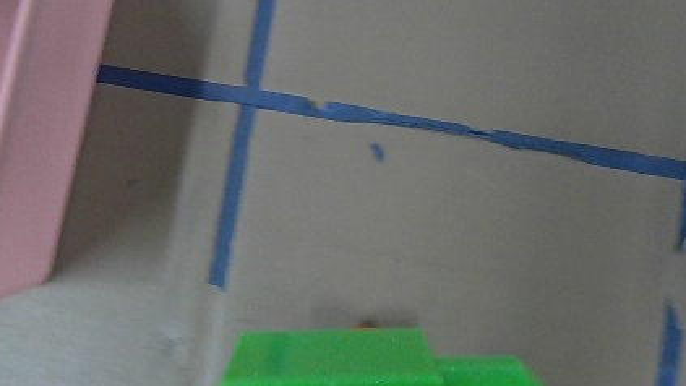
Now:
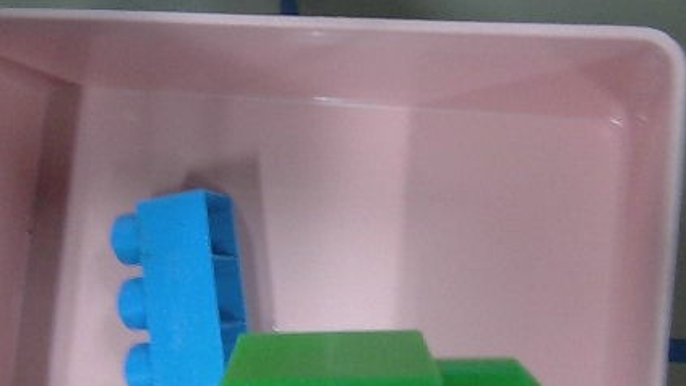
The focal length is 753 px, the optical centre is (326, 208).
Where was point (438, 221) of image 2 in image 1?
out of view
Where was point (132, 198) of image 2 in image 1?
out of view
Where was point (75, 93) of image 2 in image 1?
out of view
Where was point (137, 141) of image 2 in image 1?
out of view
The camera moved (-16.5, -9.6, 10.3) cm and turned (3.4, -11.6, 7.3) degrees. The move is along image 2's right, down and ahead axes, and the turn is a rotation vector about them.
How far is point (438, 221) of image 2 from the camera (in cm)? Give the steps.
In image 1: out of view, so can't triangulate
Depth ≈ 35.0 cm
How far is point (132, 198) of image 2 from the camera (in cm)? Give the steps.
In image 1: out of view, so can't triangulate
Depth ≈ 39.7 cm
